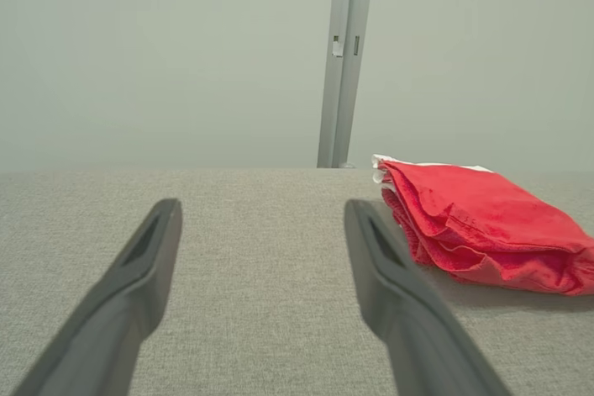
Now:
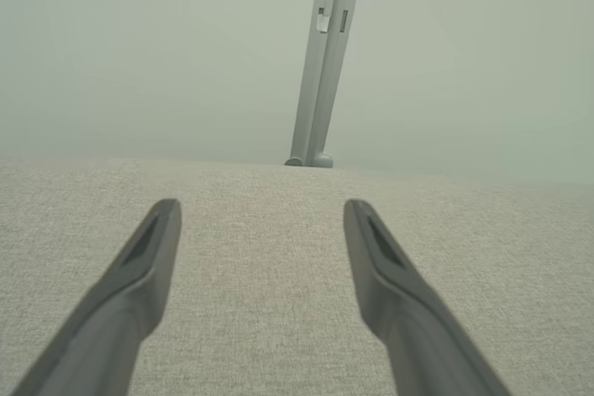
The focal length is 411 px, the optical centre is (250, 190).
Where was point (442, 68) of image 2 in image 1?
[450, 78]
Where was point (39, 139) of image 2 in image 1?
[99, 160]
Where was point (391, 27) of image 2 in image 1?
[400, 45]
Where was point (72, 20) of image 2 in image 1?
[127, 59]
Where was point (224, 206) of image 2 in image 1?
[264, 192]
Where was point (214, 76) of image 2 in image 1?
[247, 98]
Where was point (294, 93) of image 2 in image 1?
[317, 109]
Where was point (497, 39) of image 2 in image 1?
[499, 48]
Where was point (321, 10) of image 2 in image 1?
[336, 37]
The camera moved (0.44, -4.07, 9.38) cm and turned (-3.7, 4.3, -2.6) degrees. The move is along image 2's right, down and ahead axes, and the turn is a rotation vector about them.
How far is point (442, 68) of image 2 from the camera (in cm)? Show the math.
In image 1: (450, 78)
Lens distortion: small
Without the rotation = (450, 78) rotated by (3.7, -4.3, 2.6) degrees = (422, 62)
Disparity in x = 422 - 442 = -20 px
Pixels from centre = 422 - 250 = 172 px
Depth = (focal length * move right - pixels from centre * move ahead) / disparity = (411 * 0.44 - 172 * 9.38) / (-20) = (180.84 - 1613.36) / (-20) = -1432.52 / (-20) = 71.6 cm
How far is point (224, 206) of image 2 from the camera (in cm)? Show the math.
In image 1: (264, 192)
Lens distortion: small
Without the rotation = (264, 192) rotated by (3.7, -4.3, 2.6) degrees = (234, 165)
Disparity in y = 165 - 206 = -41 px
Pixels from centre = 165 - 190 = -25 px
Depth = (focal length * move down - pixels from centre * move ahead) / disparity = (411 * (-4.07) - (-25) * 9.38) / (-41) = (-1672.77 - (-234.5)) / (-41) = -1438.27 / (-41) = 35.1 cm
